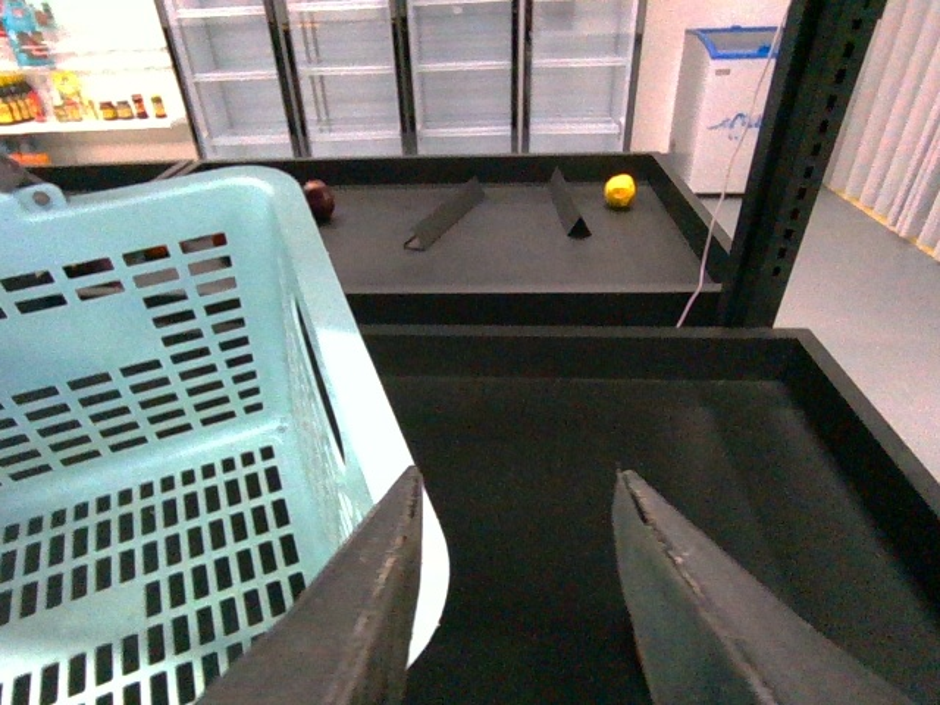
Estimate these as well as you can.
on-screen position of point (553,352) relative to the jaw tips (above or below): above
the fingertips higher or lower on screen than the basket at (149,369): lower
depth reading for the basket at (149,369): 36cm
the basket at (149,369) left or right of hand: left
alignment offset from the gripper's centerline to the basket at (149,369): 21cm to the left / 12cm down
